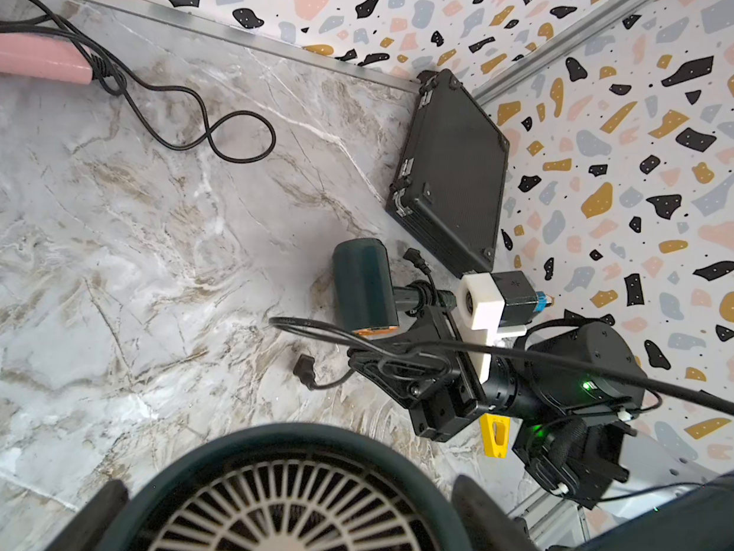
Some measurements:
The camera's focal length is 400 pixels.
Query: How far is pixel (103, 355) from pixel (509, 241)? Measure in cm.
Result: I get 82.3 cm.
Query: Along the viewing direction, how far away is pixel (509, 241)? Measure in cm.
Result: Looks like 93.7 cm.
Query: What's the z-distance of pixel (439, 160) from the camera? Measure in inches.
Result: About 26.3 in from the camera.
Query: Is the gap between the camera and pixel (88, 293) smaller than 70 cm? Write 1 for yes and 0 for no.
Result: 1
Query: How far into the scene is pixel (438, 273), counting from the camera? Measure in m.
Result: Roughly 0.713 m from the viewpoint.
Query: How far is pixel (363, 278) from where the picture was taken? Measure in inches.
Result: It's about 19.8 in away.
